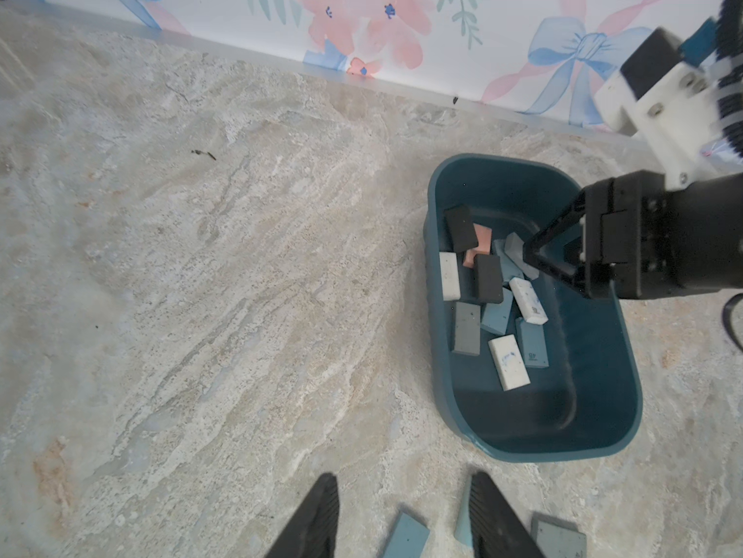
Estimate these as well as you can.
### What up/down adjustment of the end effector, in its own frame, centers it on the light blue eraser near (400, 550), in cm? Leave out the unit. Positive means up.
-16.9

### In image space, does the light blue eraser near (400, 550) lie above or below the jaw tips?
below

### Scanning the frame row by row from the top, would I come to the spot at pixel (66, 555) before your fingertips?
no

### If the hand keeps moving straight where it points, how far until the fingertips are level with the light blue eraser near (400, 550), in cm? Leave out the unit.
7.1

